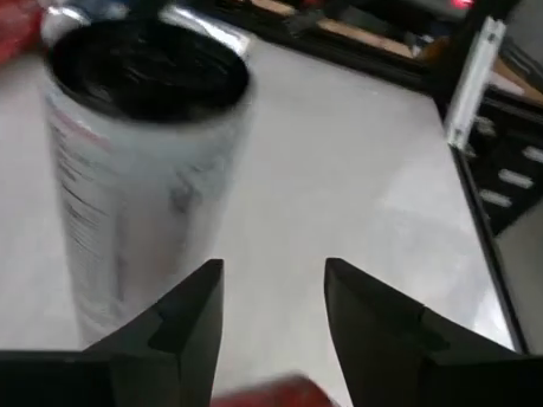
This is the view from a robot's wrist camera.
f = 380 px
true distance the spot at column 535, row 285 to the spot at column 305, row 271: 176.4 centimetres
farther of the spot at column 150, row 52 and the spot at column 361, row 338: The spot at column 150, row 52
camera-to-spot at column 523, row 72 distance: 106.1 centimetres
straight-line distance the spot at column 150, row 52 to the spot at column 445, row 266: 29.1 centimetres
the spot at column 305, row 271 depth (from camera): 27.3 centimetres
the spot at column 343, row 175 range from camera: 36.7 centimetres
